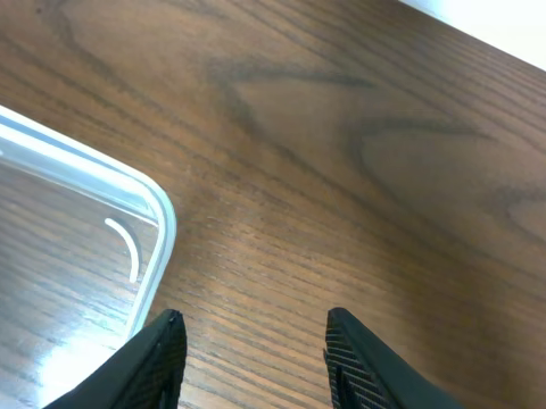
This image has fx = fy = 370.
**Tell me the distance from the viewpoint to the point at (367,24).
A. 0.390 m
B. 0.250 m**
B

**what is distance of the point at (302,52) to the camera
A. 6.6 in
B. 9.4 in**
B

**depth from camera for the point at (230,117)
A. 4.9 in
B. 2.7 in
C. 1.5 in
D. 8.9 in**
D

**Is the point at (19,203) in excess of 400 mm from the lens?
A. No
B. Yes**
A

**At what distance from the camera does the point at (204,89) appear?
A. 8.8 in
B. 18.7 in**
A

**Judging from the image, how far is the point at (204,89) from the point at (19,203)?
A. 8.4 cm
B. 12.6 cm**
B

